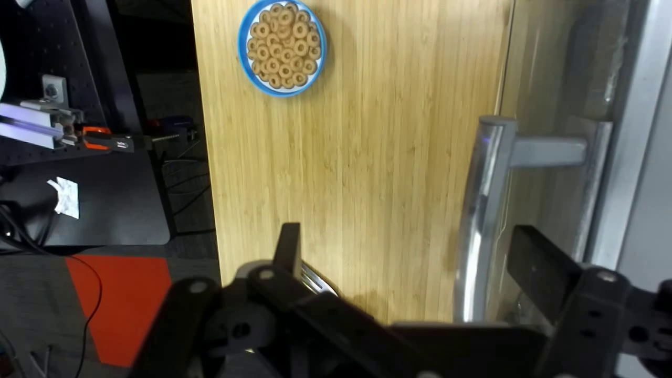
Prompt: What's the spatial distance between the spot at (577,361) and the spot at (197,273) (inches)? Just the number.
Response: 61.6

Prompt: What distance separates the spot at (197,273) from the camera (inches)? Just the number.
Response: 58.9

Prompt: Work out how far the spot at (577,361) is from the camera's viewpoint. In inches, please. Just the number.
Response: 2.9

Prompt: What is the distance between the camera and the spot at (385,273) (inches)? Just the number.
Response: 19.0

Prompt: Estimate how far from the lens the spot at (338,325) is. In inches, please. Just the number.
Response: 3.4

